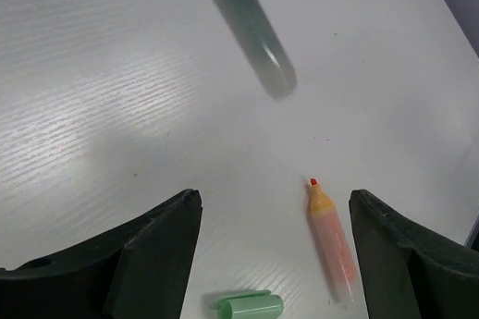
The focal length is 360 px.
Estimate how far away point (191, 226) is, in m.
0.14
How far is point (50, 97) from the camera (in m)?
0.21
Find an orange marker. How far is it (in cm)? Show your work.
Position in the image: (324, 214)
Edges: (312, 178), (351, 301)
Size in pixels = √((351 - 312)² + (301 - 178)²) = 129 px
Actual size ≈ 10.6 cm
Distance from the camera = focal length · actual size / size in pixels = 360 · 10.6 / 129 = 29.6 cm
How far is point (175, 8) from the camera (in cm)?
28.4
